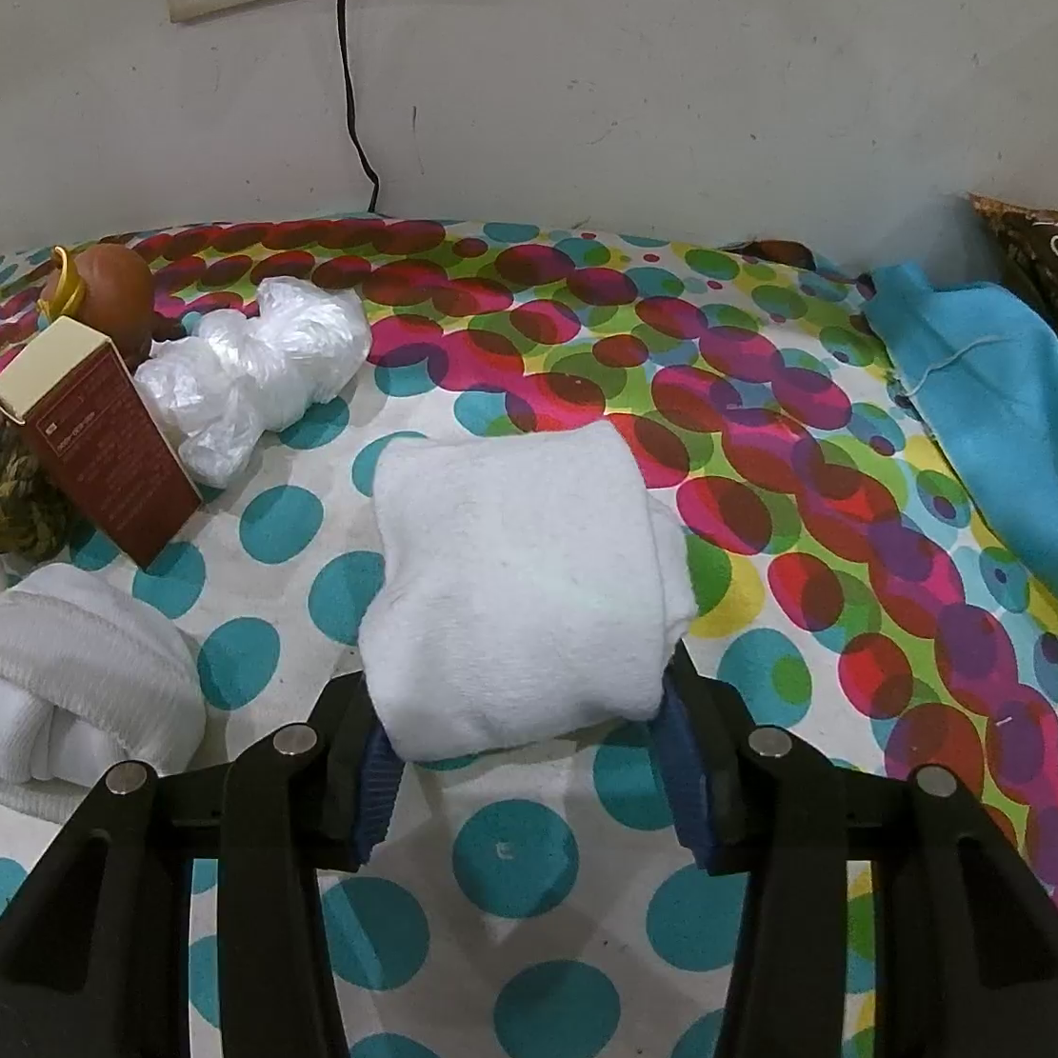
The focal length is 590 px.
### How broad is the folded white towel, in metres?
0.057m

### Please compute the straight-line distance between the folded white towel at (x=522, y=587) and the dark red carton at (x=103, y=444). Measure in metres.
0.102m

